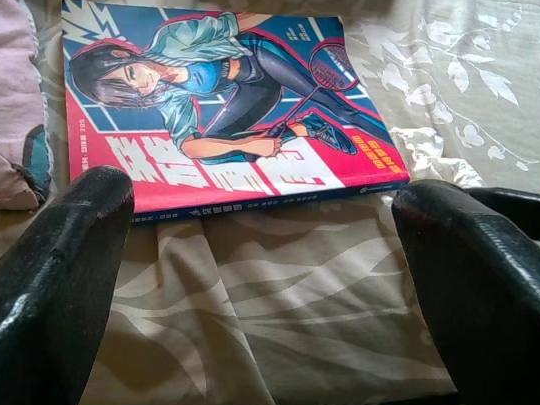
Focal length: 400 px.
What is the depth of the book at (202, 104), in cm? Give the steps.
True size ≈ 20.1 cm
Edges: (67, 112), (368, 95)
Size in pixels = √((368 - 67)² + (112 - 95)²) = 301 px
Distance = focal length · true size / size in pixels = 400 · 20.1 / 301 = 26.7 cm
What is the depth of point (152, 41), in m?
0.25
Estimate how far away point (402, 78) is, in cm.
33.1
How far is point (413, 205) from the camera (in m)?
0.09
